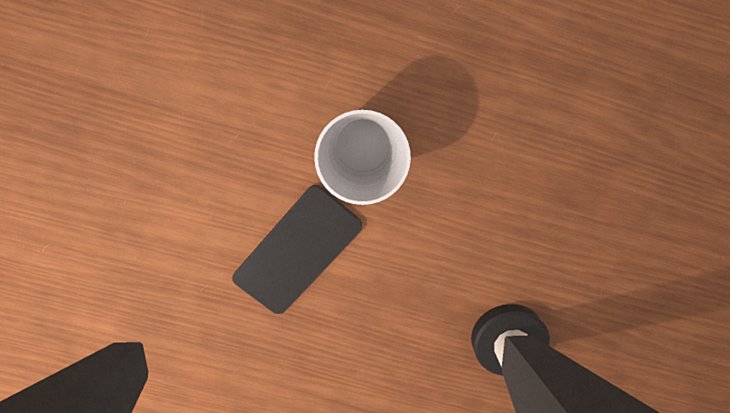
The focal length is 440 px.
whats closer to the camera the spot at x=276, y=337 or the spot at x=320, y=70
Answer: The spot at x=320, y=70 sits closer.
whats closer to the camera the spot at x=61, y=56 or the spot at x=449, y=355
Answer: The spot at x=61, y=56 sits closer.
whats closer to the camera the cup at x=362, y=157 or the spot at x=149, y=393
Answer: The cup at x=362, y=157 sits closer.
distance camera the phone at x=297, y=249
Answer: Close to 50.3 cm.
